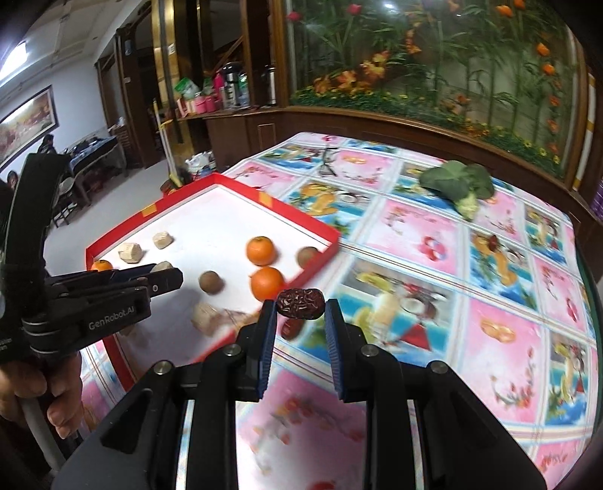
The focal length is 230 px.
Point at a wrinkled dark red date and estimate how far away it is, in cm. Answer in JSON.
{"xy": [294, 303], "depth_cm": 11.3}
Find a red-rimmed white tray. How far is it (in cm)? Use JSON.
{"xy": [214, 215], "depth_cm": 31.1}
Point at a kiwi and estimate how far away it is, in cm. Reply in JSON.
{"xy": [210, 281], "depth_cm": 20.5}
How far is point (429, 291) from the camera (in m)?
0.208
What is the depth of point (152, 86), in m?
2.334
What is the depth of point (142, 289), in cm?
11.0
